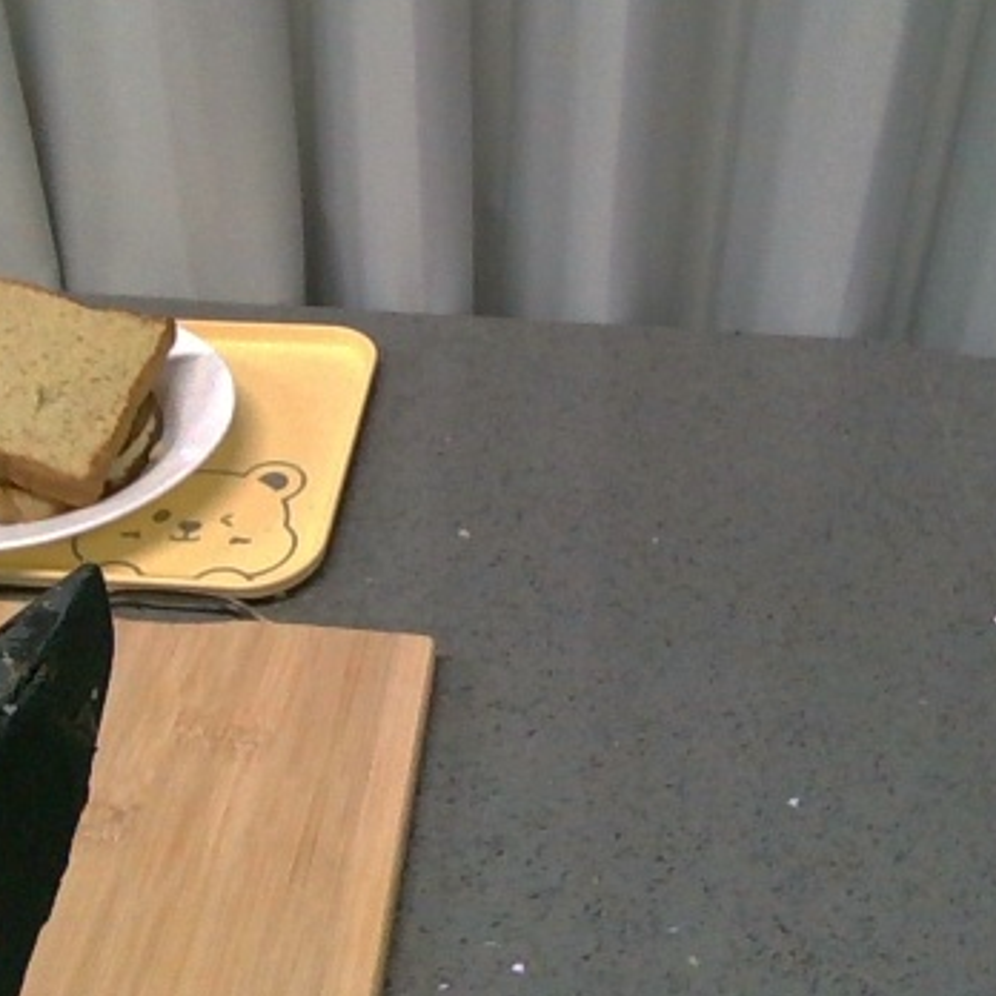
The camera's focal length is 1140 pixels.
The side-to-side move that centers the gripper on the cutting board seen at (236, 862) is 3.2 in left.
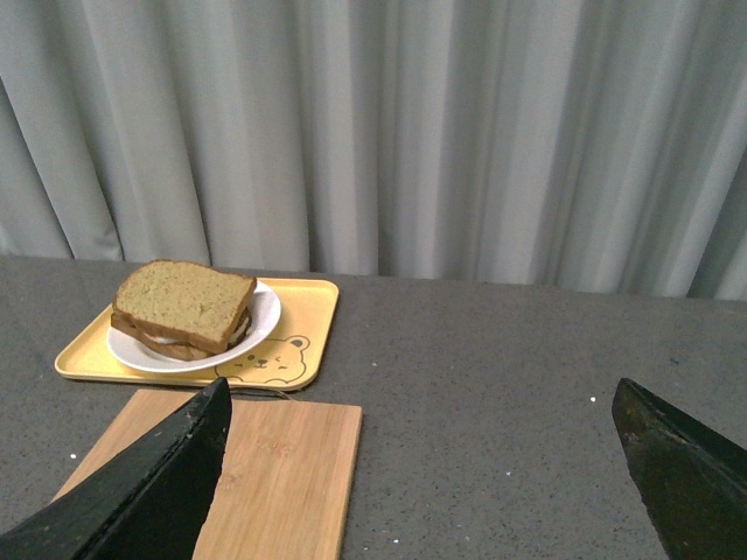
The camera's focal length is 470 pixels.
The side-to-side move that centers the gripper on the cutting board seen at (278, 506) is 3.3 in left.
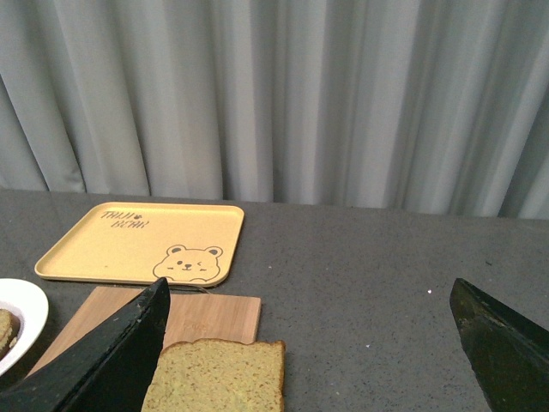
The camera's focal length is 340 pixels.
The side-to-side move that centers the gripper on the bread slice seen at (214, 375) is 2.8 in left.
